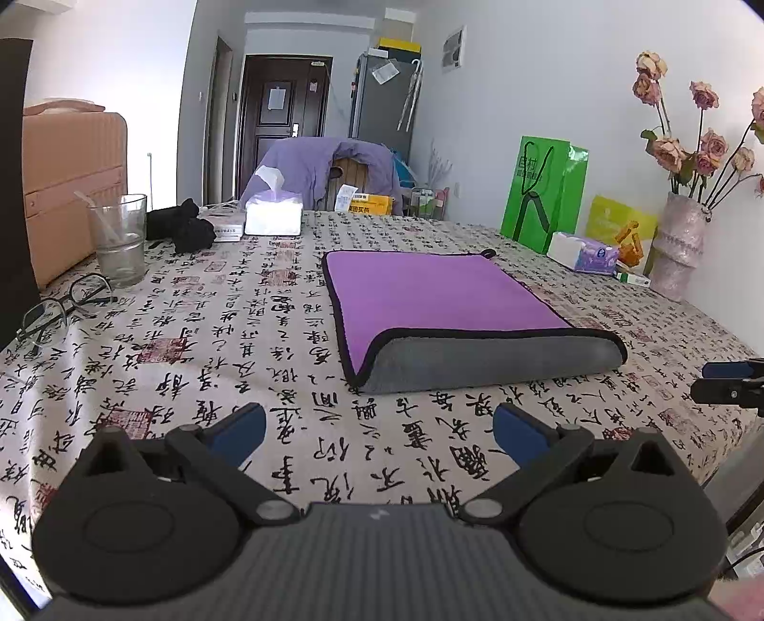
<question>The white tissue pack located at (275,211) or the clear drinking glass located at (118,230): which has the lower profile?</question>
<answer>The white tissue pack</answer>
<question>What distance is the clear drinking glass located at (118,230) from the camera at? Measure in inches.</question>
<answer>Roughly 13.3 in</answer>
